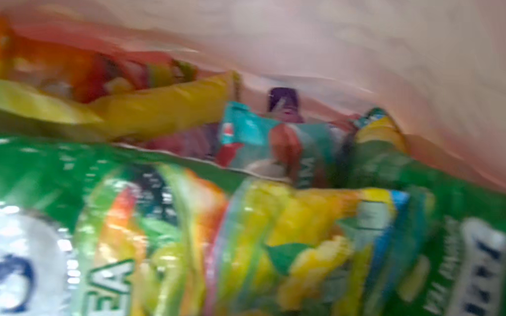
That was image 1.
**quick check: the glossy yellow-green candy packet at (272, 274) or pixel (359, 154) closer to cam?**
The glossy yellow-green candy packet at (272, 274)

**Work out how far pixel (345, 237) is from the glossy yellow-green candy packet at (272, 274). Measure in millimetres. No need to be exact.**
Approx. 26mm

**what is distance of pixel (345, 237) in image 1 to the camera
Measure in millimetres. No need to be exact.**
Approx. 106mm

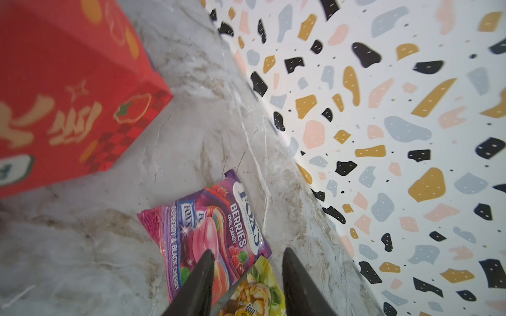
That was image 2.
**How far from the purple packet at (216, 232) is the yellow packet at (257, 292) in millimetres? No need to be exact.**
Approx. 85mm

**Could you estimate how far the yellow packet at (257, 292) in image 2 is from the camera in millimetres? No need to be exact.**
Approx. 215mm

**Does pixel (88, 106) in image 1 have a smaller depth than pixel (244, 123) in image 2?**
Yes

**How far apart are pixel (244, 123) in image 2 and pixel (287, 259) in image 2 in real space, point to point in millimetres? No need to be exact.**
Approx. 298mm

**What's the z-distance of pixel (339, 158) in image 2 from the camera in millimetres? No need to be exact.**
Approx. 377mm

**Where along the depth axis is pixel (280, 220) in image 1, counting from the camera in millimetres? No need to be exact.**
Approx. 103mm

